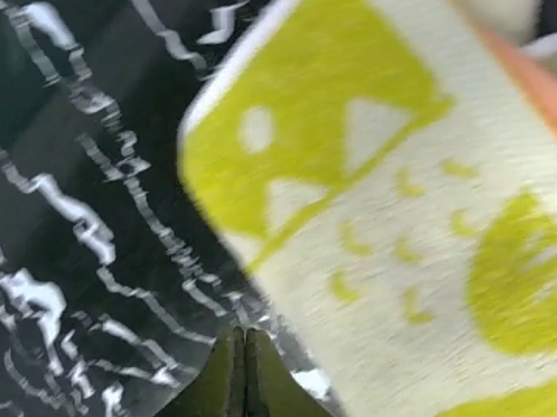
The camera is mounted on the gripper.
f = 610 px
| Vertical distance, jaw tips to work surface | 4 inches |
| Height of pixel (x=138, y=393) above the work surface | 0 inches |
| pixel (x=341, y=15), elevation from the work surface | 2 inches |
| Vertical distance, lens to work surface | 9 inches |
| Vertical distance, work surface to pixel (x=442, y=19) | 2 inches |
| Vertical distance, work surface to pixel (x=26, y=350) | 0 inches |
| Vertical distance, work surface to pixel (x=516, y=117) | 2 inches |
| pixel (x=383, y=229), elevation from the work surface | 2 inches |
